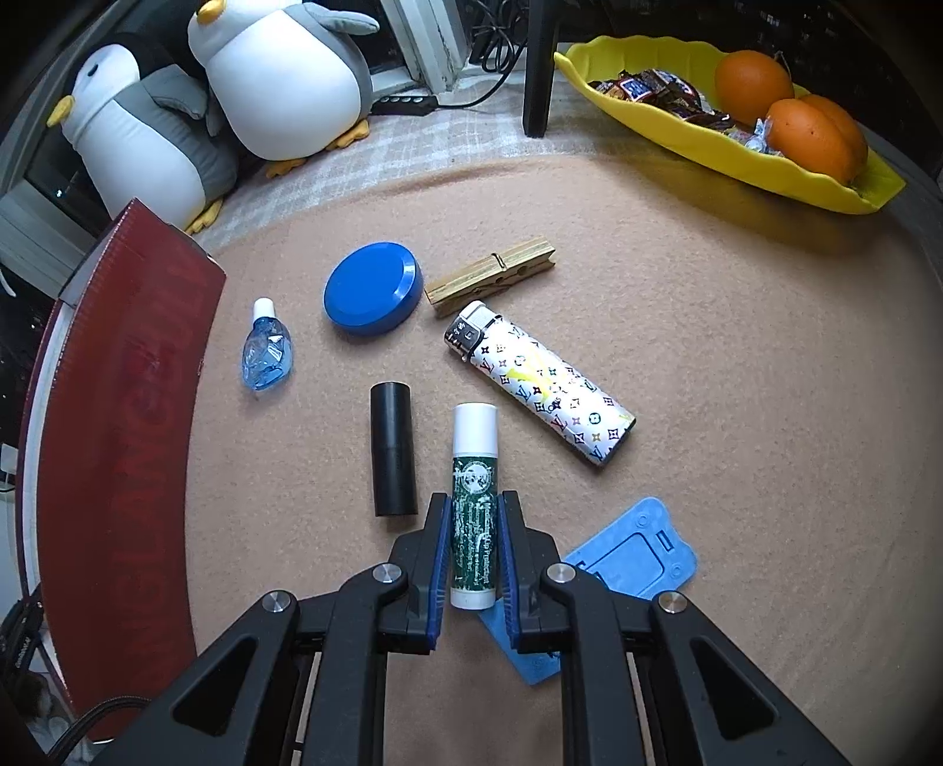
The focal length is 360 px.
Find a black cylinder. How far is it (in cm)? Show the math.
Position in the image: (391, 416)
Edges: (387, 381), (396, 515)
Size in pixels = sqrt((396 - 387)^2 + (515 - 381)^2) = 134 px
True size ≈ 5.1 cm
Distance = focal length * true size / size in pixels = 360 * 5.1 / 134 = 13.7 cm
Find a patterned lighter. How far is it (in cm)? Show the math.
Position in the image: (495, 347)
Edges: (521, 402), (557, 356)
Size in pixels = sqrt((557 - 521)^2 + (402 - 356)^2) = 58 px
True size ≈ 2.2 cm
Distance = focal length * true size / size in pixels = 360 * 2.2 / 58 = 13.7 cm
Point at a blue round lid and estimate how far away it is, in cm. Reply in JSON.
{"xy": [375, 288], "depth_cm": 15.9}
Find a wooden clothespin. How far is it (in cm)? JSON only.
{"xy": [495, 272], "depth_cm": 14.9}
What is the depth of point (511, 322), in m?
0.154
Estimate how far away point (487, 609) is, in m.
0.116
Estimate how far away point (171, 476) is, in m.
0.159
